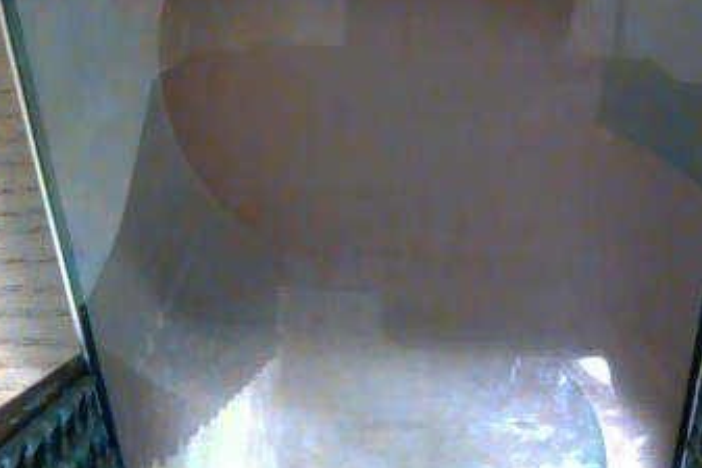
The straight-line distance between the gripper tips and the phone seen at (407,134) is 4.3 cm.
